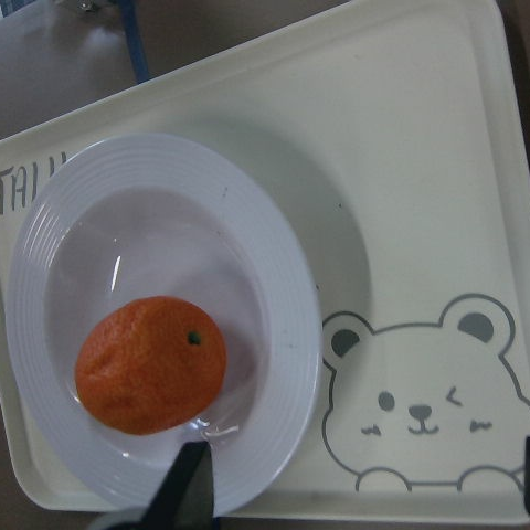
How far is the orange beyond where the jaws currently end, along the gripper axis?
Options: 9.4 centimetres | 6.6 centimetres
9.4 centimetres
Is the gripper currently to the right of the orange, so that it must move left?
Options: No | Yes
Yes
